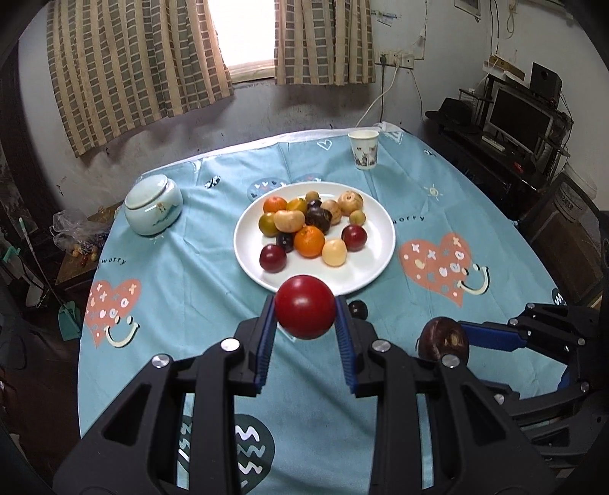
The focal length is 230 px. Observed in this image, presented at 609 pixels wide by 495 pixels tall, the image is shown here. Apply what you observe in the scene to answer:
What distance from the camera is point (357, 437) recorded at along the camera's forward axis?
7.39 inches

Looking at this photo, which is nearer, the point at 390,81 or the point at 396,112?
the point at 390,81

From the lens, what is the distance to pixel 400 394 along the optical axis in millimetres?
54

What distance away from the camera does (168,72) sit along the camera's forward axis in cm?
58.8

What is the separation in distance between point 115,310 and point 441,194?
0.678 meters

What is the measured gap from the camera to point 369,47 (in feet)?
2.377

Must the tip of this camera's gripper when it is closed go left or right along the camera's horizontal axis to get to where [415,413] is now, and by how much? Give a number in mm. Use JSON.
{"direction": "right", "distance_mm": 30}

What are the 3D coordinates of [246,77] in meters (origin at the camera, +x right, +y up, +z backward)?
(-0.258, 0.726, -0.833)

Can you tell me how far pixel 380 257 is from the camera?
1.102ft

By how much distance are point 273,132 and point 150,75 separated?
0.670 m

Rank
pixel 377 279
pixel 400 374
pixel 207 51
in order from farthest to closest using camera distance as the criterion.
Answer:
pixel 207 51, pixel 377 279, pixel 400 374

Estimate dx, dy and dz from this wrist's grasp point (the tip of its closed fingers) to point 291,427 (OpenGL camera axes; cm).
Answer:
(-1.4, -17.4, -7.1)

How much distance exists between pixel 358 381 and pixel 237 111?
114.5cm

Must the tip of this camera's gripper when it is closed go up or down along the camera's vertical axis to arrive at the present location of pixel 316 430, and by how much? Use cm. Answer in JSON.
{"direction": "down", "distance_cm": 17.6}

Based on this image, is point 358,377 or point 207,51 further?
point 207,51

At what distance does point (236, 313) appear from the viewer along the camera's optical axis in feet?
0.972

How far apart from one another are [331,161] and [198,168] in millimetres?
356

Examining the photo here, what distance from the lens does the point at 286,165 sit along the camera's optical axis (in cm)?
53.8

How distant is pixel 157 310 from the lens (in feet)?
0.984

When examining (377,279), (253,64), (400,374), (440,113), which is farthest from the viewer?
(440,113)

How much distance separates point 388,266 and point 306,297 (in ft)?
0.881

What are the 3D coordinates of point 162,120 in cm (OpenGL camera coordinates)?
(-66.7, 56.9, -84.6)

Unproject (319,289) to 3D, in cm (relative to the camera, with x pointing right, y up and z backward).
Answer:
(0.7, -2.3, -11.0)

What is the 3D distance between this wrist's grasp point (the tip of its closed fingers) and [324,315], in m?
0.027

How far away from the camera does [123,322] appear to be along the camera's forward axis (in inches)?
10.97
